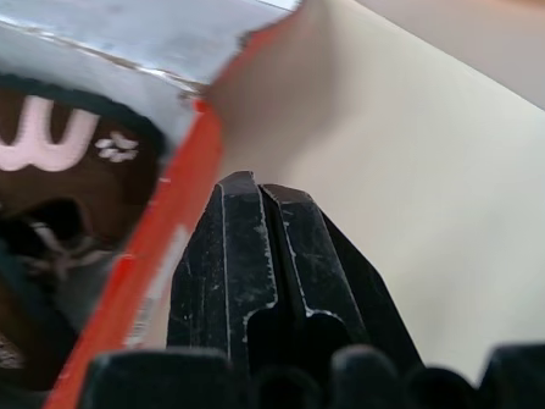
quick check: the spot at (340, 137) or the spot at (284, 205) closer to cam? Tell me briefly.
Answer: That's the spot at (284, 205).
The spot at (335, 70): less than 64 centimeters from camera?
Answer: yes
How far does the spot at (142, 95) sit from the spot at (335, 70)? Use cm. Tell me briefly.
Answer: 11.3 centimeters or so.
